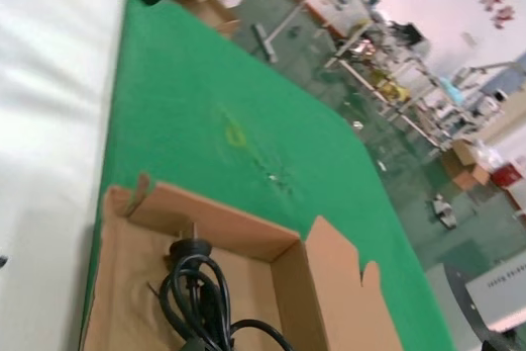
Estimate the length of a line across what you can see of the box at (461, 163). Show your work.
True size ≈ 59.5 cm
Endpoints: (451, 147), (475, 184)
Size in the image = √((475 - 451)² + (184 - 147)²) = 44 px
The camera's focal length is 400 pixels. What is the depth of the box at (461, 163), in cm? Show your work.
Depth = focal length × true size / size in the image = 400 × 59.5 / 44 = 540.9 cm
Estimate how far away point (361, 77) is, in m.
4.756
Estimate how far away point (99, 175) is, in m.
0.369
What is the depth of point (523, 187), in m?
6.874
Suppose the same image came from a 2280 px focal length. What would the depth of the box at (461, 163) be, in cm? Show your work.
Depth = focal length × true size / size in the image = 2280 × 59.5 / 44 = 3083.2 cm
